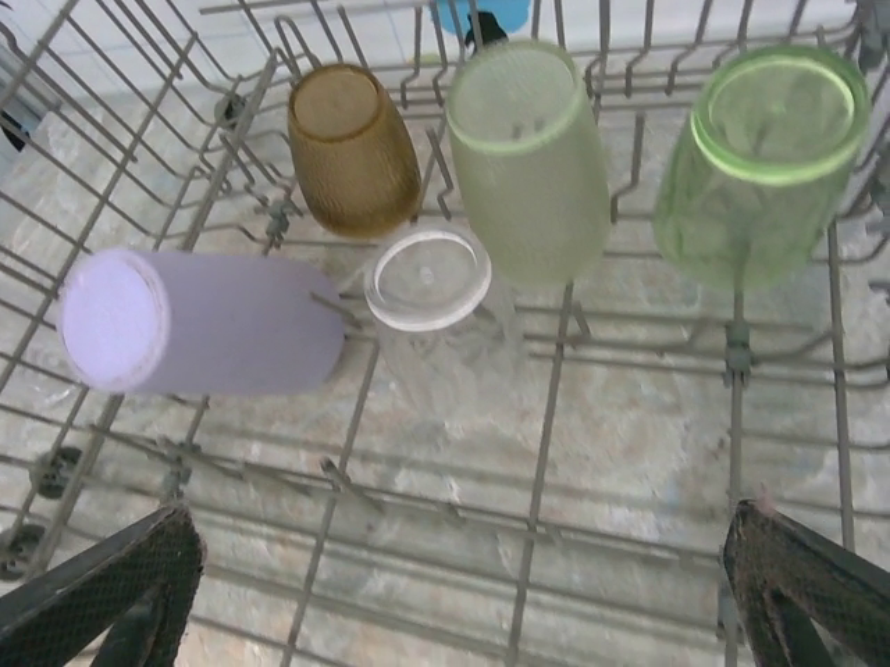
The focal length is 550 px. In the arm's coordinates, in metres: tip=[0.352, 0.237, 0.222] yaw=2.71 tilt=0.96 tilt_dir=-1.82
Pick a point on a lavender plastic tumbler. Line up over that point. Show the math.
Lavender plastic tumbler: at (195, 327)
Going straight down, the gripper lands at: (568, 589)
Error right in the image ≈ -0.133 m
Error up in the image ≈ 0.096 m
Image right, in the arm's axes = (cos(yaw), sin(yaw)) = (cos(2.71), sin(2.71)) = (-0.908, 0.418)
Image up, in the arm's axes = (-sin(yaw), cos(yaw)) = (-0.418, -0.908)
Move = error right · image right + error up · image up = -0.133 · (-0.908, 0.418) + 0.096 · (-0.418, -0.908) = (0.081, -0.143) m
Target = tip + move = (0.352, 0.237) + (0.081, -0.143) = (0.433, 0.094) m
Length of the move = √(0.081² + (-0.143)²) = 0.164 m
Already lined up (within 0.02 m)? 0.164 ≥ 0.02, so no
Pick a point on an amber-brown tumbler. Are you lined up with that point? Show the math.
Amber-brown tumbler: at (352, 150)
Going straight down, the gripper lands at: (568, 589)
Error right in the image ≈ -0.077 m
Error up in the image ≈ 0.195 m
Image right, in the arm's axes = (cos(yaw), sin(yaw)) = (cos(2.71), sin(2.71)) = (-0.908, 0.418)
Image up, in the arm's axes = (-sin(yaw), cos(yaw)) = (-0.418, -0.908)
Move = error right · image right + error up · image up = -0.077 · (-0.908, 0.418) + 0.195 · (-0.418, -0.908) = (-0.012, -0.209) m
Target = tip + move = (0.352, 0.237) + (-0.012, -0.209) = (0.340, 0.028) m
Length of the move = √((-0.012)² + (-0.209)²) = 0.209 m
Lined up (within 0.02 m)? 0.209 ≥ 0.02, so no
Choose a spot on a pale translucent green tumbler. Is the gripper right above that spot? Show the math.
Pale translucent green tumbler: at (529, 160)
Going straight down, the gripper lands at: (568, 589)
Error right in the image ≈ 0.012 m (as if seen from straight overhead; perspective puts the point's pixel left of the landing spot)
Error up in the image ≈ 0.152 m
Image right, in the arm's axes = (cos(yaw), sin(yaw)) = (cos(2.71), sin(2.71)) = (-0.908, 0.418)
Image up, in the arm's axes = (-sin(yaw), cos(yaw)) = (-0.418, -0.908)
Move = error right · image right + error up · image up = 0.012 · (-0.908, 0.418) + 0.152 · (-0.418, -0.908) = (-0.074, -0.133) m
Target = tip + move = (0.352, 0.237) + (-0.074, -0.133) = (0.278, 0.104) m
Length of the move = √((-0.074)² + (-0.133)²) = 0.152 m
Lined up (within 0.02 m)? 0.152 ≥ 0.02, so no
